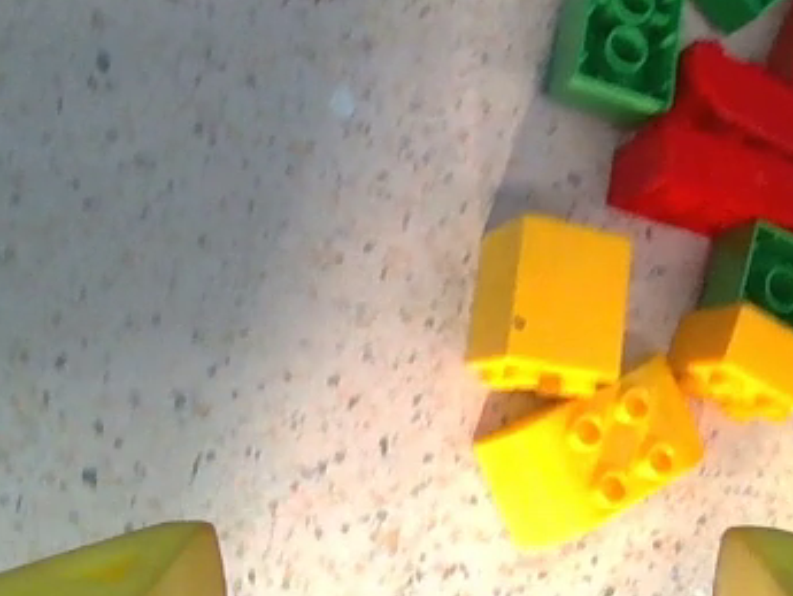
Going to the green brick seen at (617, 56) and then back again, does the gripper move leftward first, in the camera's view? No.
Scanning the image column by column from left to right, which do you reach first, the four-stud yellow brick seen at (738, 360) or the green brick seen at (617, 56)? The green brick.
From the camera's perspective, if the gripper moves sideways to knock the four-stud yellow brick seen at (738, 360) aside, is the gripper side farthest from the four-stud yellow brick seen at (738, 360) its left or right? Left.
